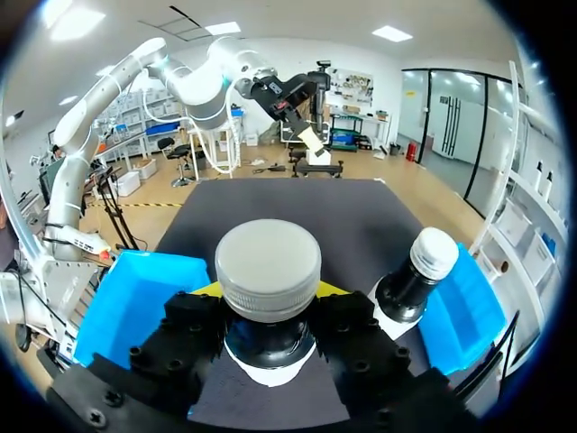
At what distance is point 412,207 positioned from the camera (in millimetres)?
1927

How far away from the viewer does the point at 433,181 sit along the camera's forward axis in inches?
100.52

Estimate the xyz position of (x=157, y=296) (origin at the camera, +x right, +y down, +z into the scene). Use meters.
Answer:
(-0.203, 0.144, 0.251)

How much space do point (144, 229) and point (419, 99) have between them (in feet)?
17.48

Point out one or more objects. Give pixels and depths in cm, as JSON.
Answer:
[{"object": "grey-capped bottle", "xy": [268, 262], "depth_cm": 7.3}]

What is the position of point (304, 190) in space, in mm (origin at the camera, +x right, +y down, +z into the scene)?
(80, -62, 576)

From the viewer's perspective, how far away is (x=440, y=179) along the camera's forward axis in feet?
8.75

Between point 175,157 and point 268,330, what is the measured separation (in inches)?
100.04

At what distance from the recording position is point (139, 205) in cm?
187.6

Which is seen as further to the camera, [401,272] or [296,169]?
[296,169]

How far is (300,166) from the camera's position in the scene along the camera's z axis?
7.888 feet

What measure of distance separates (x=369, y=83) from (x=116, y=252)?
5215 mm

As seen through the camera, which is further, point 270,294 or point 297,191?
point 297,191

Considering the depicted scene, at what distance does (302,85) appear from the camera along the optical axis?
296mm

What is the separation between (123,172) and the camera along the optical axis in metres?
2.56

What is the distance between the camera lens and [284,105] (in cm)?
29.2

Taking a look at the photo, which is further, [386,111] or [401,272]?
[386,111]

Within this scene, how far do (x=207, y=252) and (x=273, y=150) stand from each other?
3294mm
